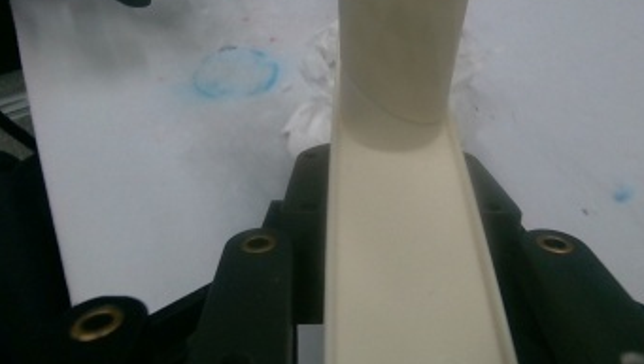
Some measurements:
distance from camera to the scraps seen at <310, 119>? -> 21.7 cm.
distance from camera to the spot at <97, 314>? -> 6.4 cm.
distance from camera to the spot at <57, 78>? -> 24.3 cm.
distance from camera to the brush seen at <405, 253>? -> 7.5 cm.
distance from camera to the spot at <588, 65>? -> 23.6 cm.
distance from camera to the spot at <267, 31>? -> 26.3 cm.
